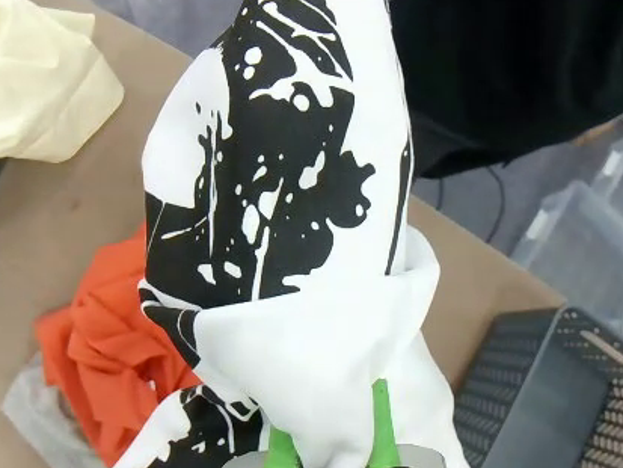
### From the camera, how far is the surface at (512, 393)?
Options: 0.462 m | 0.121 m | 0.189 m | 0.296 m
0.462 m

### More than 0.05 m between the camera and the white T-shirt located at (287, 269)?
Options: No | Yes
Yes

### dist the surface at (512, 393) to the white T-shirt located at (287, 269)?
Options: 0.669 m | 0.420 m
0.420 m

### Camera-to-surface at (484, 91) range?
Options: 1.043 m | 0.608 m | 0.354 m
0.608 m

